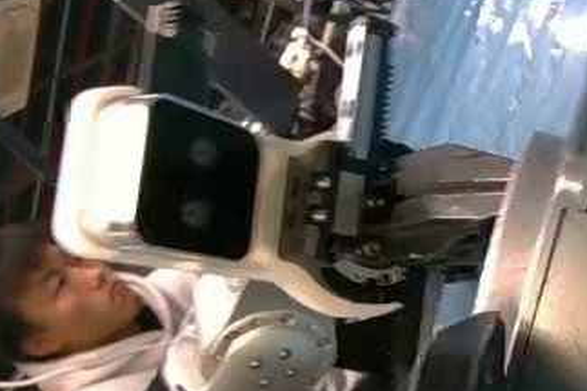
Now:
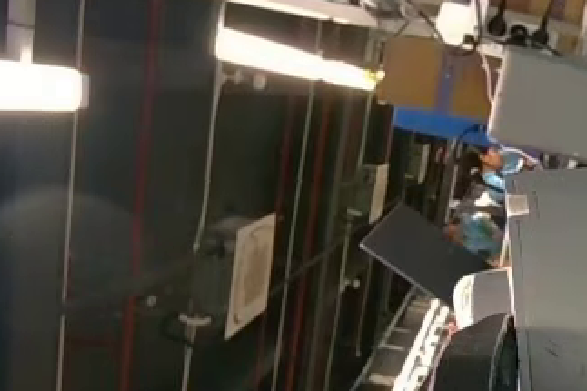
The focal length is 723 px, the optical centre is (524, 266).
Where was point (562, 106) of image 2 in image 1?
out of view
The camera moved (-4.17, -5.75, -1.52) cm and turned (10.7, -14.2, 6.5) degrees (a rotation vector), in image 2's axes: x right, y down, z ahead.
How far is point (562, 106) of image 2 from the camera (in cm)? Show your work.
Match in image 1: out of view, so can't triangulate
Depth ~ 82.3 cm
